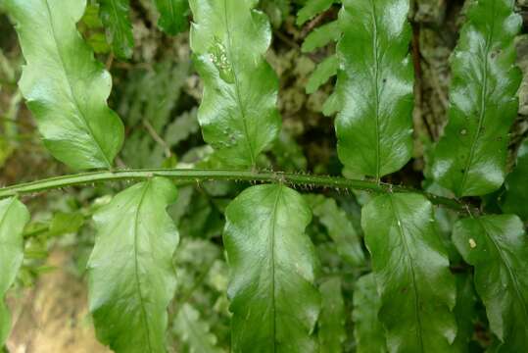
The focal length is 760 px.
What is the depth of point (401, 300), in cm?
25.5
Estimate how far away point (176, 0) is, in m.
0.290
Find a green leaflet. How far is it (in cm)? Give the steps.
Location: (338, 228)
Edge pixels: (315, 195), (362, 264)
Size in the image = √((362 - 315)² + (264 - 195)²) = 83 px
True size ≈ 3.8 cm
Depth = focal length × true size / size in the image = 760 × 3.8 / 83 = 34.8 cm
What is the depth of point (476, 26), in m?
0.260
